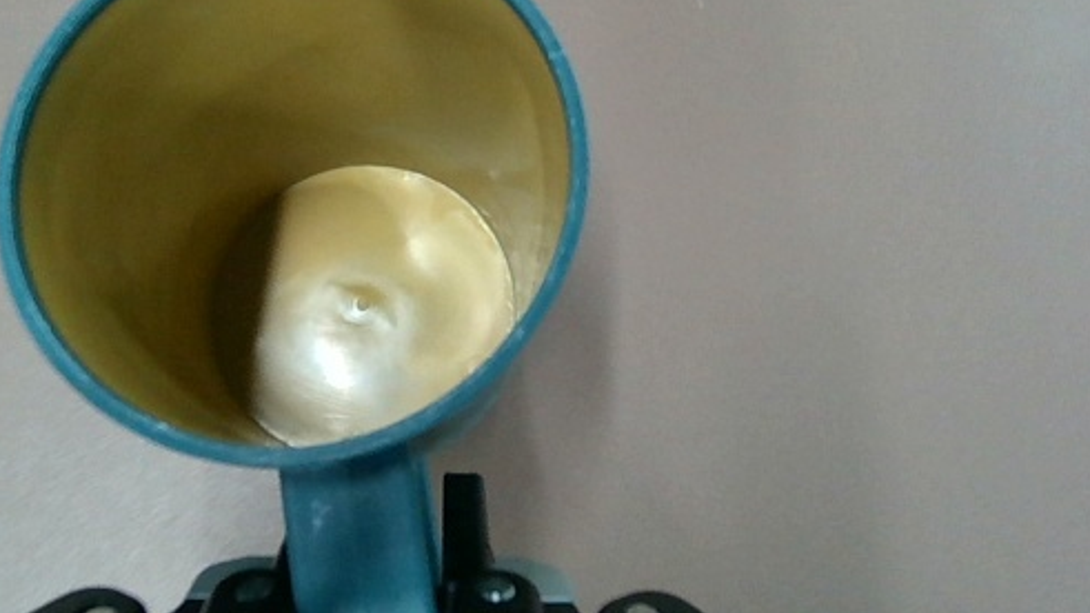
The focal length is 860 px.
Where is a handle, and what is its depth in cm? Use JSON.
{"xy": [360, 523], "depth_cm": 12.4}
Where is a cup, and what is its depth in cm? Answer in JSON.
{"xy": [291, 161], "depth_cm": 19.8}
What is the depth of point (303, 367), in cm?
19.7
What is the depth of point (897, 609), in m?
0.205
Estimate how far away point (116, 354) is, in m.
0.131
